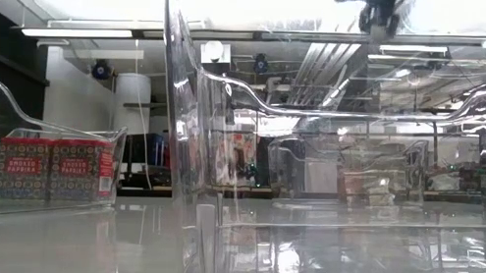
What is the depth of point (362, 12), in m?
0.452
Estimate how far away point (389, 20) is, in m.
0.433
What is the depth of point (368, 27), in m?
0.454
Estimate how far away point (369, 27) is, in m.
0.454
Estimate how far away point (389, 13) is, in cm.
42.7
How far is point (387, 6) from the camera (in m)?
0.392
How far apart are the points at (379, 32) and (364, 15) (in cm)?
3.6
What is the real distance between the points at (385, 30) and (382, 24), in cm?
1.1
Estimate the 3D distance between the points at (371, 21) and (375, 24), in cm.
2.1
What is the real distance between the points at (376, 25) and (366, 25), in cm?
2.2
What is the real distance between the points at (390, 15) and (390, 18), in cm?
0.4
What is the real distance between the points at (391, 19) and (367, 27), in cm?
3.6
